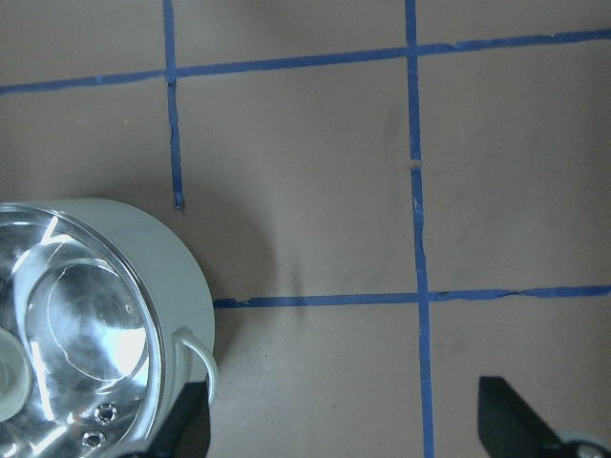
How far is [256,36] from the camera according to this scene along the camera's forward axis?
0.44 metres

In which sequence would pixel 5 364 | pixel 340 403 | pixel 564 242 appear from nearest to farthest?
pixel 5 364, pixel 564 242, pixel 340 403

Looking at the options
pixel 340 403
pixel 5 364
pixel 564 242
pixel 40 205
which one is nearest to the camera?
pixel 5 364

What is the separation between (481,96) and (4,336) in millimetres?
438

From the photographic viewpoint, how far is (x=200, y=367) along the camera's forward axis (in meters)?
0.38

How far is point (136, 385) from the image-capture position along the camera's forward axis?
1.378 ft

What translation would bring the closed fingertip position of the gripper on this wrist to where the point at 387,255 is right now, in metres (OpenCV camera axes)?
(0.066, -0.032, 0.276)

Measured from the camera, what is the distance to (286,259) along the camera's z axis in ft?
1.47

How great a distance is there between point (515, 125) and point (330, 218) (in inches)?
7.64

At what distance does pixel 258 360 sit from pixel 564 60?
0.41 meters

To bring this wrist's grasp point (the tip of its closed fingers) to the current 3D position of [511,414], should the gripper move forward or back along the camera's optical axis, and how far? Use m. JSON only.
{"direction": "back", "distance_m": 0.040}

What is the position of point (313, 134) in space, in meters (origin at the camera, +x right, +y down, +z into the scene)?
(0.006, -0.094, 0.439)

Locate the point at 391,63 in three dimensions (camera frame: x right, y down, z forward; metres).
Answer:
(0.081, -0.160, 0.428)

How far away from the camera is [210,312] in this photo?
1.400ft

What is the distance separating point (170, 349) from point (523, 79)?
0.39 m

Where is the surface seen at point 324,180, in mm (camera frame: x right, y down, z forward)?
(16, -48, 440)

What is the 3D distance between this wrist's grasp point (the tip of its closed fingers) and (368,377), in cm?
30.1

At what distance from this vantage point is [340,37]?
433 millimetres

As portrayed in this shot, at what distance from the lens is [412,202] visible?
0.43m

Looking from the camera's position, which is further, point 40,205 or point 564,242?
point 564,242

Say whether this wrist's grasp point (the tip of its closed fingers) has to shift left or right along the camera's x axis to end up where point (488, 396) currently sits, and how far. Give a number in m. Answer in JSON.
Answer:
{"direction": "right", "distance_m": 0.044}

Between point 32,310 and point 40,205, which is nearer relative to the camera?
point 40,205

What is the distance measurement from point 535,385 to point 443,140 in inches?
9.89

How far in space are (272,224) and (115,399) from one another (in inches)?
8.84

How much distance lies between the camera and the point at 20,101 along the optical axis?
0.47 meters

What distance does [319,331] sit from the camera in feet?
1.47

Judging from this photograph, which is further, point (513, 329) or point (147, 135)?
point (147, 135)
